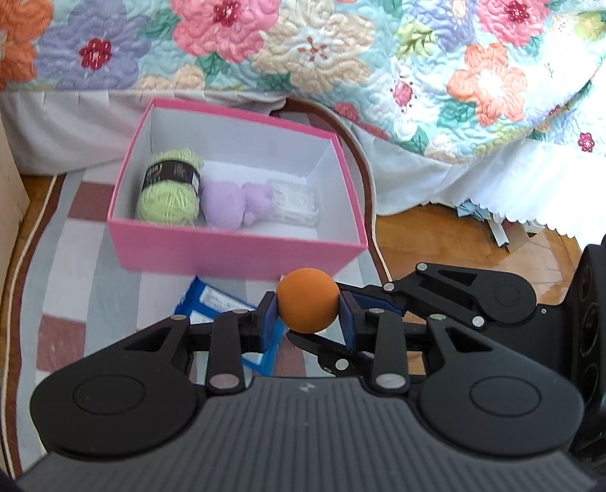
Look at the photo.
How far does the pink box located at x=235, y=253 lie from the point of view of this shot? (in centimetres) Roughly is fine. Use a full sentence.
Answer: The estimated depth of the pink box located at x=235, y=253 from the camera is 29 centimetres.
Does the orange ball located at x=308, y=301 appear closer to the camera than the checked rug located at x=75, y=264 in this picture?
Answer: Yes.
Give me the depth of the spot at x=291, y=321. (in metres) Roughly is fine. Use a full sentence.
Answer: The camera sees the spot at x=291, y=321 at a depth of 0.15 metres.
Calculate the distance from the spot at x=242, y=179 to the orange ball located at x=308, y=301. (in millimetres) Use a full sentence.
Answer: The spot at x=242, y=179 and the orange ball located at x=308, y=301 are 334 millimetres apart.
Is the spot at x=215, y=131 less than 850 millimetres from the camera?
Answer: Yes.
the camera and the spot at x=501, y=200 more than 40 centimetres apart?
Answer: Yes.
